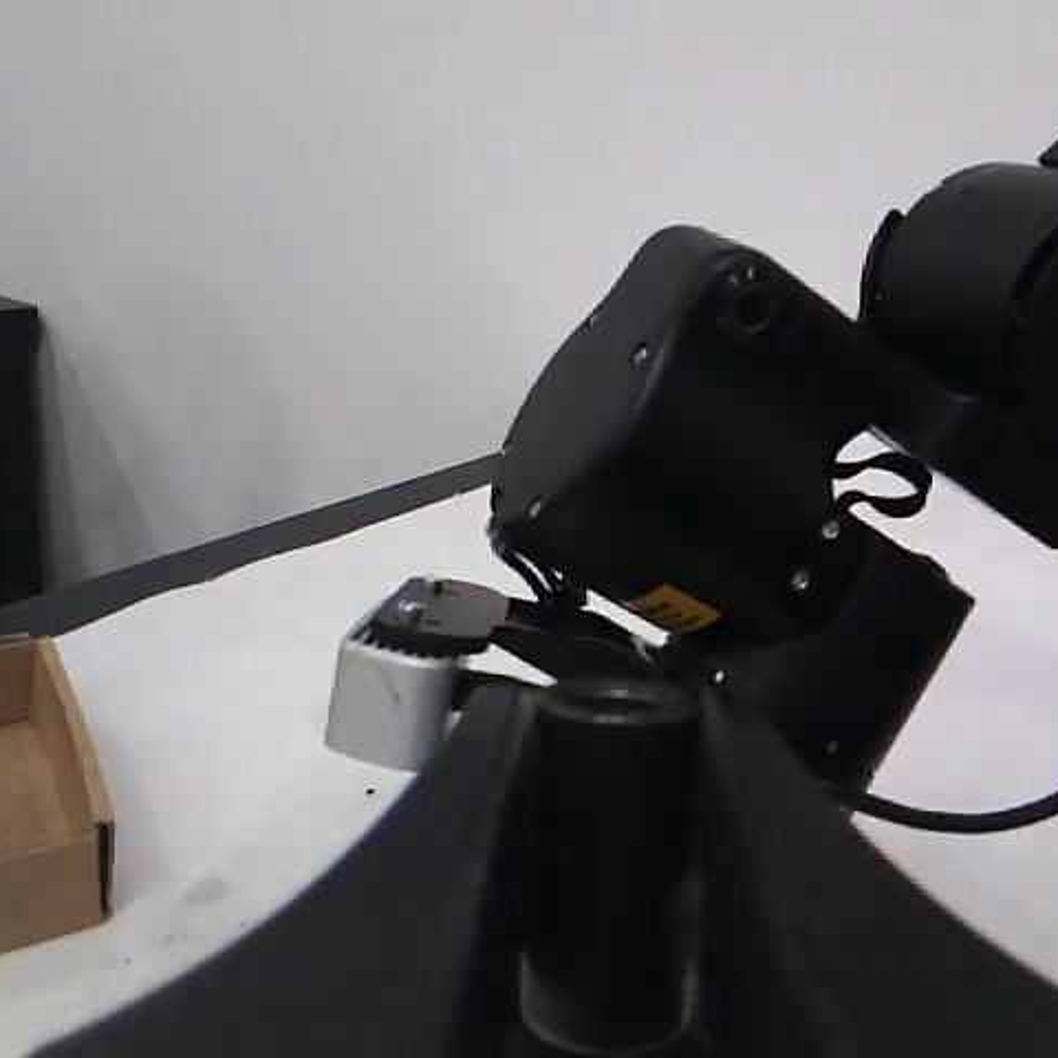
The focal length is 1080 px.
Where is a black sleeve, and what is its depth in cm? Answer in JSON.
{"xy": [605, 882], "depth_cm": 10.4}
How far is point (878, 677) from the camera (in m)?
0.241
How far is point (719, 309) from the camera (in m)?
0.224
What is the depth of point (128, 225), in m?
1.228
